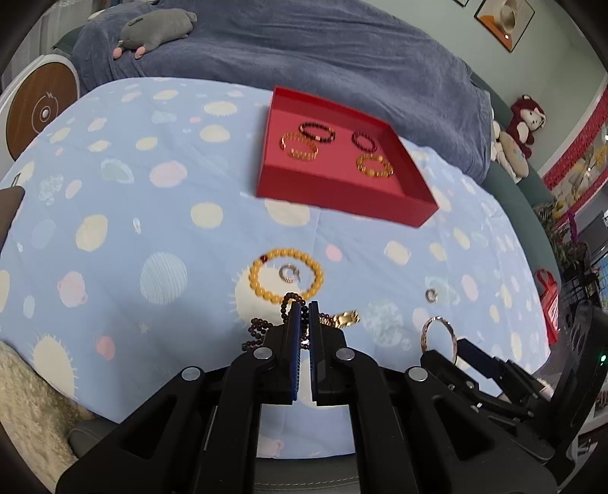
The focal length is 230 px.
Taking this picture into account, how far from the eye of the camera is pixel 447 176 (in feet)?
1.606

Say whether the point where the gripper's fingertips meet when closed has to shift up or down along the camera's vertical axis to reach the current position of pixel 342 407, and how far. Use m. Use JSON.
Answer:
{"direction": "down", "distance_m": 0.101}

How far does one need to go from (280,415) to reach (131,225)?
21.7 centimetres

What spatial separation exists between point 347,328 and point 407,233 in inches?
6.80

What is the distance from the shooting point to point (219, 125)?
308 mm

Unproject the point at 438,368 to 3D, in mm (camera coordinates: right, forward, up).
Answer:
(96, 131, -86)

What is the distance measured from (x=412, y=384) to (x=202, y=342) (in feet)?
0.507

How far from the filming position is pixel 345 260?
0.806 ft

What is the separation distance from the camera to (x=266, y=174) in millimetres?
225

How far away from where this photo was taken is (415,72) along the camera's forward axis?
0.938 m

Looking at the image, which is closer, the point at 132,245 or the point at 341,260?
the point at 132,245

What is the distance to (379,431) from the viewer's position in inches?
1.69

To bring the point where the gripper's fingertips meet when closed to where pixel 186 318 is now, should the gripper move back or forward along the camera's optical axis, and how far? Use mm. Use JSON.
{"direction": "forward", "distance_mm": 34}

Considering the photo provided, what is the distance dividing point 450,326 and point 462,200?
0.388 meters

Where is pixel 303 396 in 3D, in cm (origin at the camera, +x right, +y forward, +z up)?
(-0.1, 16.1, -11.9)

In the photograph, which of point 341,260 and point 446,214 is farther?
point 446,214

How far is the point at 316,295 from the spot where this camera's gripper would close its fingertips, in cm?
8.4

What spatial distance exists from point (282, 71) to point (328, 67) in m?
0.271

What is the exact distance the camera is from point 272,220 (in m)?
0.242

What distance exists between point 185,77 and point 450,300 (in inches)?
41.05

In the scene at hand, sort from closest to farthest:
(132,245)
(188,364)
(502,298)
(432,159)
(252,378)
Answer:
1. (252,378)
2. (188,364)
3. (132,245)
4. (502,298)
5. (432,159)

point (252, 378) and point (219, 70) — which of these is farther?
point (219, 70)

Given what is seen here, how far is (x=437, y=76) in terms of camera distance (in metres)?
0.966

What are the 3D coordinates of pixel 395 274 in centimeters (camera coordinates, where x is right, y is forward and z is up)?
(10.7, 25.8, -3.2)

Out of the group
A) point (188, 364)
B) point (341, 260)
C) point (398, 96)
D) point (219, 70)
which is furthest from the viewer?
point (398, 96)

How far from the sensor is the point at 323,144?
35.8 cm

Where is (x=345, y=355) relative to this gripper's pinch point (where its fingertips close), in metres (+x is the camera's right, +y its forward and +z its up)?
(0.015, -0.053, -0.004)
